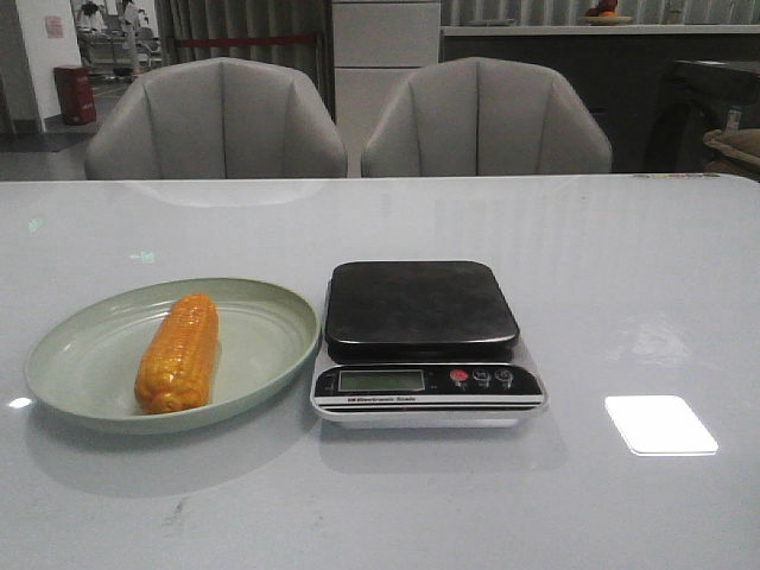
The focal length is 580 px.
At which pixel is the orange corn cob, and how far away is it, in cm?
(177, 366), 35.1 cm
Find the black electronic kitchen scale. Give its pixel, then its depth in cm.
(418, 343), 39.4 cm
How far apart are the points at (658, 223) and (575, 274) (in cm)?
22.0
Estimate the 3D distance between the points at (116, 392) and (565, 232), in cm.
53.5
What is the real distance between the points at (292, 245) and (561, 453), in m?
0.424
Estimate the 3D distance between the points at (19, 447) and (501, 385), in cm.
30.1
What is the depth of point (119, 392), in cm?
39.8
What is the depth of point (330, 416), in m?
0.346
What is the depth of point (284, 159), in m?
1.183
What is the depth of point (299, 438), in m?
0.366
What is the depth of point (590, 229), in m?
0.729
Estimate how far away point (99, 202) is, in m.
0.863
